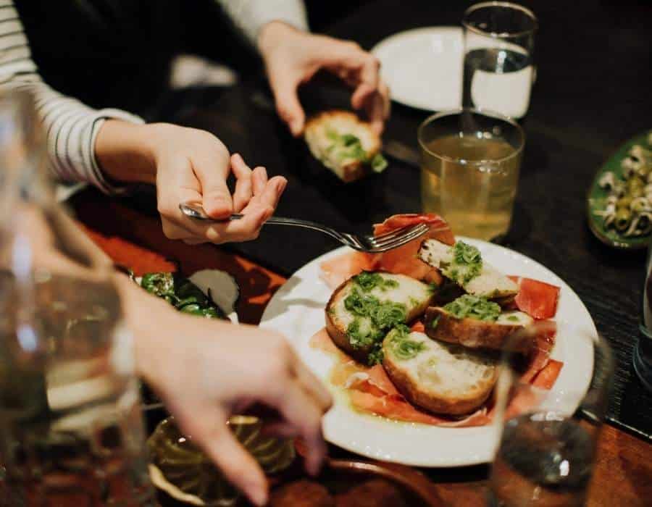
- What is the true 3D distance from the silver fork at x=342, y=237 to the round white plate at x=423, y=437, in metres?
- 0.201 m
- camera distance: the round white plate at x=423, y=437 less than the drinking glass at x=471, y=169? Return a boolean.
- True
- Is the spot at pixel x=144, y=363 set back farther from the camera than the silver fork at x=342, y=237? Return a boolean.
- False
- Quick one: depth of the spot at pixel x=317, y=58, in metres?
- 1.149 m
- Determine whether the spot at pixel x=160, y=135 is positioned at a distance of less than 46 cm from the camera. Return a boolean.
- False
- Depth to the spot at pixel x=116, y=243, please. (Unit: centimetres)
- 99.6 cm
